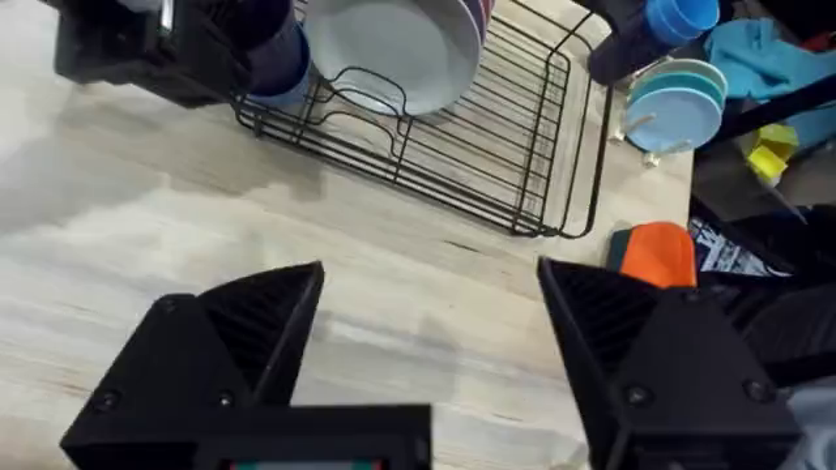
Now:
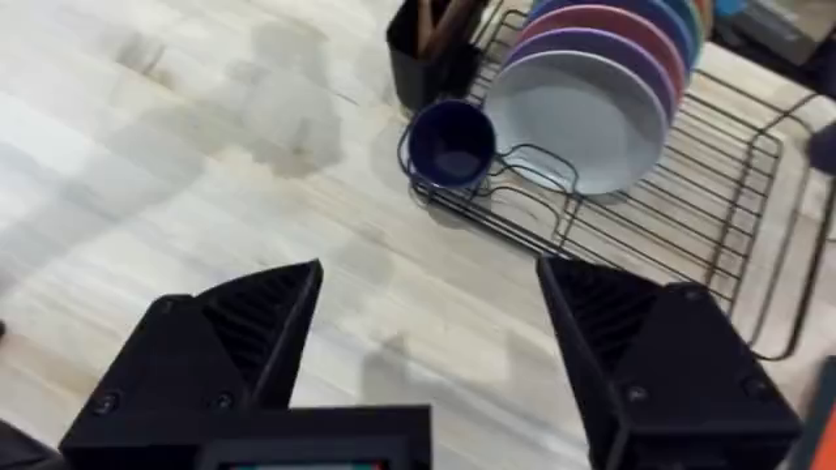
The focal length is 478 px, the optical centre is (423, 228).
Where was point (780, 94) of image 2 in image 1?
[565, 14]
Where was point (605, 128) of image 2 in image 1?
[426, 46]
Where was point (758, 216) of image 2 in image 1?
[557, 124]
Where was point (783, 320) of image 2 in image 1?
[581, 209]
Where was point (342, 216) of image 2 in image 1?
[158, 158]
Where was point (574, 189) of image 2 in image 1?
[404, 112]
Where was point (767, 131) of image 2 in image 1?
[558, 49]
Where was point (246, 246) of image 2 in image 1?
[34, 206]
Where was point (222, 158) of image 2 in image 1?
out of view
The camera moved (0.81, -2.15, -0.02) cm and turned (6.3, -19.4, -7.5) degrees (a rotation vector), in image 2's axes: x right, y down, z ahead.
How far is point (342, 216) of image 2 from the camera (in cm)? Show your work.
In image 1: (158, 158)
Lens distortion: small
With the camera's turn undone = (158, 158) rotated by (-6.3, 19.4, 7.5) degrees = (350, 196)
Parallax in y = 196 − 216 = -20 px
Pixels from centre = 196 − 228 = -32 px
Depth = (focal length × move down − pixels from centre × move ahead) / parallax = (478 × (-2.15) − (-32) × (-0.02)) / (-20) = (-1027.7 − 0.64) / (-20) = -1028.34 / (-20) = 51.4 cm
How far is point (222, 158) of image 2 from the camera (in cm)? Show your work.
In image 1: out of view, so can't triangulate
Depth by eye ≈ 52.6 cm
